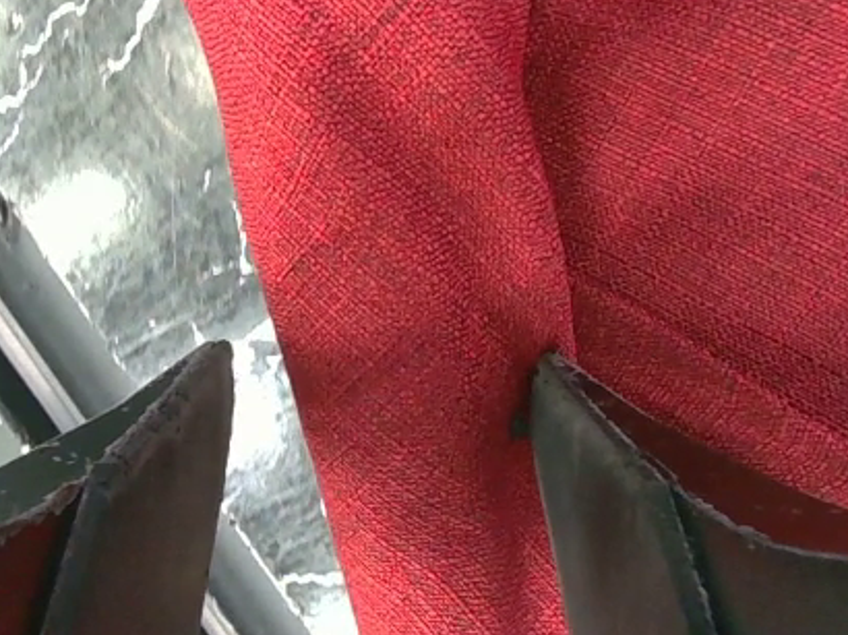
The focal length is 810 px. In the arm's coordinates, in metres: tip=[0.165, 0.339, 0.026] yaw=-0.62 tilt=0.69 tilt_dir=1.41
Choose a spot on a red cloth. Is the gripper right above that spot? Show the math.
Red cloth: pixel (619, 63)
Going straight down, the gripper lands at: (373, 372)
Error right in the image ≈ 0.039 m
Error up in the image ≈ 0.055 m
Image right, in the arm's axes = (cos(yaw), sin(yaw)) = (cos(-0.62), sin(-0.62)) = (0.814, -0.581)
Image up, in the arm's axes = (-sin(yaw), cos(yaw)) = (0.581, 0.814)
Move = error right · image right + error up · image up = 0.039 · (0.814, -0.581) + 0.055 · (0.581, 0.814) = (0.064, 0.022) m
New position = tip + move = (0.165, 0.339) + (0.064, 0.022) = (0.229, 0.361) m
Length of the move = √(0.064² + 0.022²) = 0.068 m
Lined up (within 0.02 m)? 0.068 ≥ 0.02, so no
